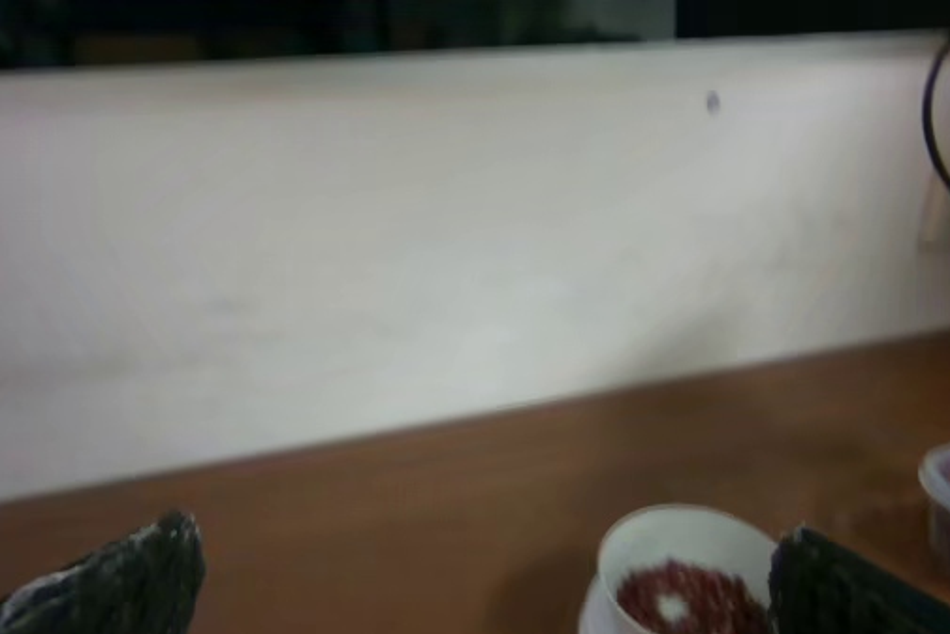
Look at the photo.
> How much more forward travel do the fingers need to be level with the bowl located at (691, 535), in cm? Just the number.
24.6
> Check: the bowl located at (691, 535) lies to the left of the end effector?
No.
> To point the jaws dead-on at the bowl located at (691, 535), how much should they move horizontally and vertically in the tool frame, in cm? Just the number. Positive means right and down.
13.3, 23.2
